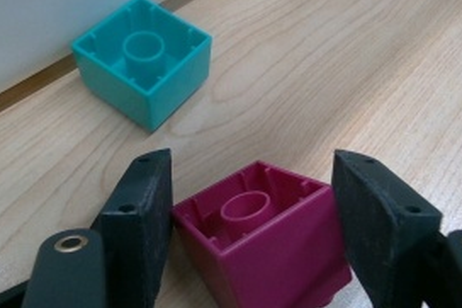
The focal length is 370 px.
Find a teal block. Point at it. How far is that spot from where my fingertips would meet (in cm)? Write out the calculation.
Where the fingertips would meet: pixel (247, 183), depth ≈ 11.4 cm
Teal block: pixel (141, 60), depth ≈ 11.4 cm
Forward = object depth - fingertip depth = 11.4 - 11.4 = 0.0 cm
Right of the fingertips ≈ -3.3 cm
Down from the fingertips ≈ -3.8 cm
Straight-line distance = √(forward² + right² + down²) = √(0.0² + (-3.3)² + (-3.8)²) = 5.0 cm
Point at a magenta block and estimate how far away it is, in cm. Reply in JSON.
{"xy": [264, 252], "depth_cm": 7.2}
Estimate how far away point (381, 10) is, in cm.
17.0
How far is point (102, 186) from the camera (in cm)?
11.6
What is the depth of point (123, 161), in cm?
12.1
